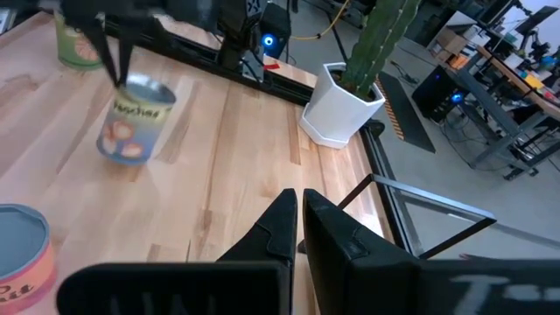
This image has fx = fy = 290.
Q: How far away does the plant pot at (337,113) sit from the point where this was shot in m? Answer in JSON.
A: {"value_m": 0.571}
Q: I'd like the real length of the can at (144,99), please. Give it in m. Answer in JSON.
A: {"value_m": 0.113}
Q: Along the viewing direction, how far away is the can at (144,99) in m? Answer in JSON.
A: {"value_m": 0.323}
